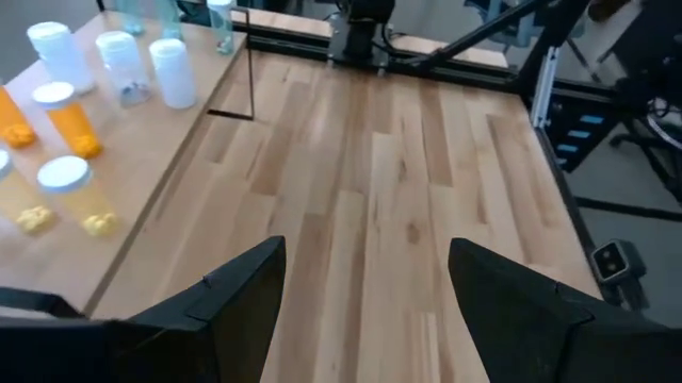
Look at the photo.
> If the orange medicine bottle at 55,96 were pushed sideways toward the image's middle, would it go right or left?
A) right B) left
A
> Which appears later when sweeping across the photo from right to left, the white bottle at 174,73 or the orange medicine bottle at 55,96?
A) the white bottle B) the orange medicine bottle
B
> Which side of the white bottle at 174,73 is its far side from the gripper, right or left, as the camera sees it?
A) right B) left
B
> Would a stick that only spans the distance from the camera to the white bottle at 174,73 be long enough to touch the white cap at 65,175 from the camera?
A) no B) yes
B
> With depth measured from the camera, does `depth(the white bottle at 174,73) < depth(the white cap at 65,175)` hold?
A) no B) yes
A
